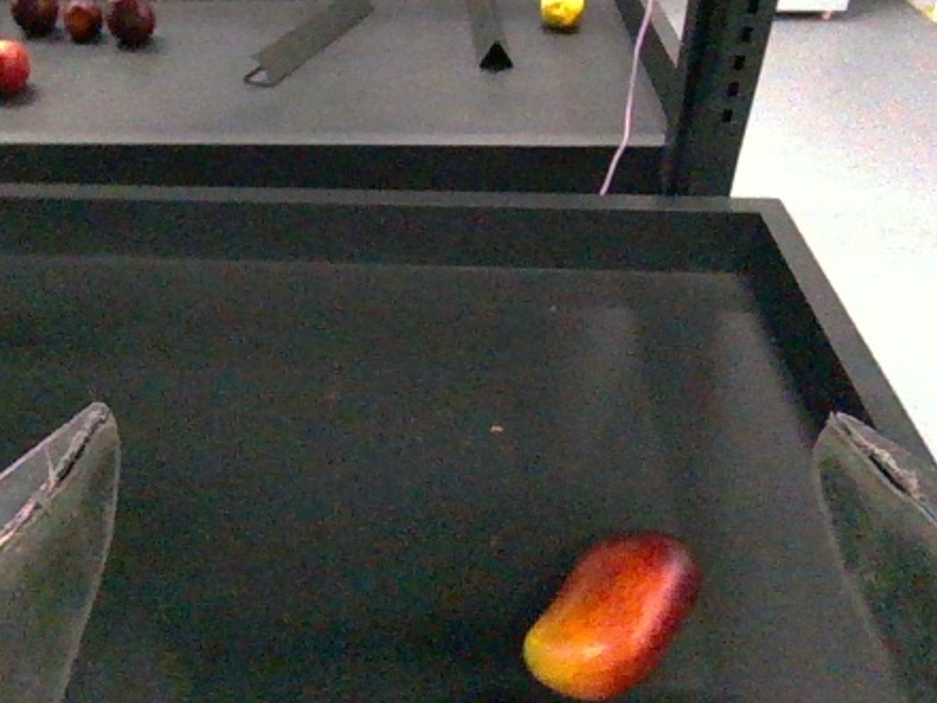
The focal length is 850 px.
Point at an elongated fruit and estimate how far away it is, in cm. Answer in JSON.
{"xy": [610, 616], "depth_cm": 45.7}
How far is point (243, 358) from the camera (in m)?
0.717
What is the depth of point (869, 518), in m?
0.090
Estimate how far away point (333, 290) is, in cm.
79.2
